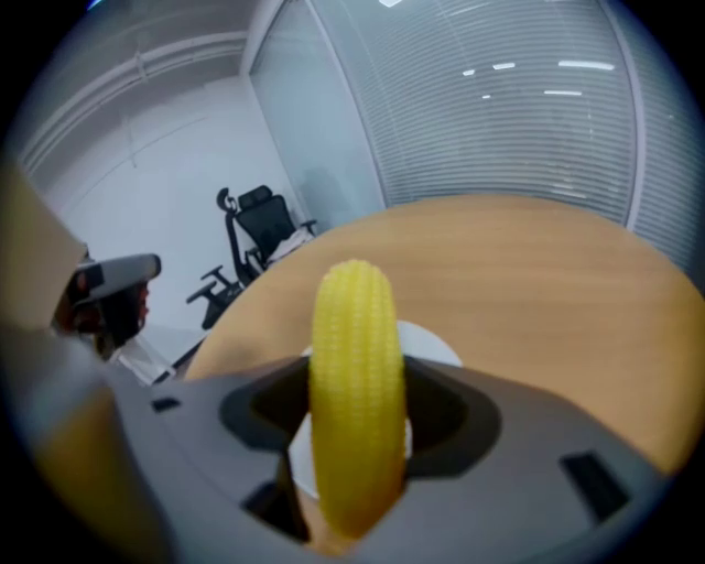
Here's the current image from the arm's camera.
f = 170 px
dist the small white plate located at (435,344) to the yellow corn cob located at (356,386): 3.4in
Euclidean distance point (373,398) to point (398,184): 35.5in
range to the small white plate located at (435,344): 5.0in
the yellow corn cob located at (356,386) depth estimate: 2.8in
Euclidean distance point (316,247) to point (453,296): 15.5in
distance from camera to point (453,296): 6.7in
